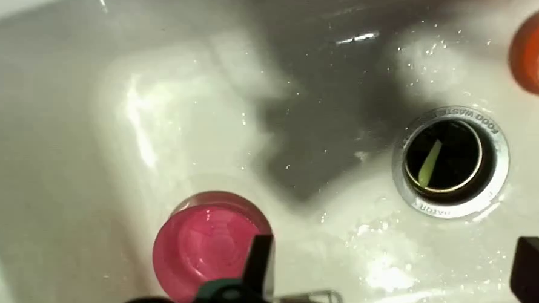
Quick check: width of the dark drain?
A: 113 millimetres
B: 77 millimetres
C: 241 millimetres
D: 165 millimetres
A: 113 millimetres
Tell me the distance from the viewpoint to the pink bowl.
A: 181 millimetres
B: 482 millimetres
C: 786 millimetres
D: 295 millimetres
B: 482 millimetres
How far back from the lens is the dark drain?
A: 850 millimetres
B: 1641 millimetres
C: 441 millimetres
C: 441 millimetres
